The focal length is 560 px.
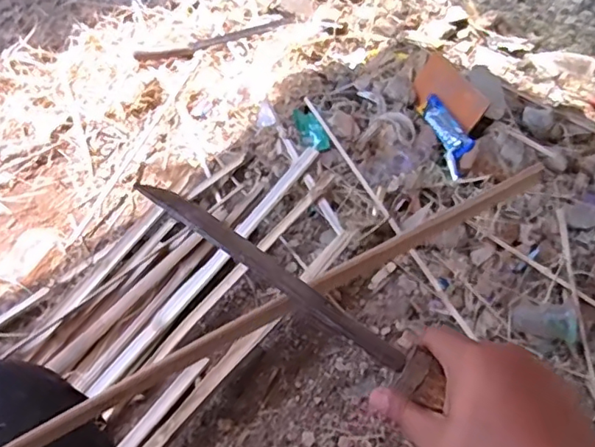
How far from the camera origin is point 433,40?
1372 mm

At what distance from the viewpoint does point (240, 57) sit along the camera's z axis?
1.288m

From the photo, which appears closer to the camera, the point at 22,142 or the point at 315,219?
the point at 315,219

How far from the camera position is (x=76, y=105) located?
3.975 feet

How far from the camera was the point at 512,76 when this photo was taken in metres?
1.303

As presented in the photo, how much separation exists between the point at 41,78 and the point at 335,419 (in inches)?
38.78

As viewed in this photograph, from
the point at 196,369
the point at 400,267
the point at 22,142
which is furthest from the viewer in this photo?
the point at 22,142

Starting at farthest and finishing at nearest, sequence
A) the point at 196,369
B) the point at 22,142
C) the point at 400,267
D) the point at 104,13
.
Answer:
the point at 104,13
the point at 22,142
the point at 400,267
the point at 196,369

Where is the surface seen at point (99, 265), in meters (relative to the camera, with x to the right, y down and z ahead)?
(-0.346, 0.073, 0.963)

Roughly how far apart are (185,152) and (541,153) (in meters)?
0.716

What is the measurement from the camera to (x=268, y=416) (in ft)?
2.715

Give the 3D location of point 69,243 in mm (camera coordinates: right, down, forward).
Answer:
(-422, 38, 1022)

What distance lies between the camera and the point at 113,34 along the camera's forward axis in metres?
1.342

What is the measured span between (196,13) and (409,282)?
0.908 meters

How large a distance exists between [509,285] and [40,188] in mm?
936

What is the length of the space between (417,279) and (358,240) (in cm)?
12.1

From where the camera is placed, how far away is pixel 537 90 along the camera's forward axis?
126.2 centimetres

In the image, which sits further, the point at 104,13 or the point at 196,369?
the point at 104,13

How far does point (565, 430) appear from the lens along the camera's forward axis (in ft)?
0.967

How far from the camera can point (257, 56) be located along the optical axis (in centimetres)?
128.5

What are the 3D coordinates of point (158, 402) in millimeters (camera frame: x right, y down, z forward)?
(-206, 265, 823)

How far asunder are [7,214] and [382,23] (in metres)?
0.980

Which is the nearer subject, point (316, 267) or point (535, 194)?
point (316, 267)
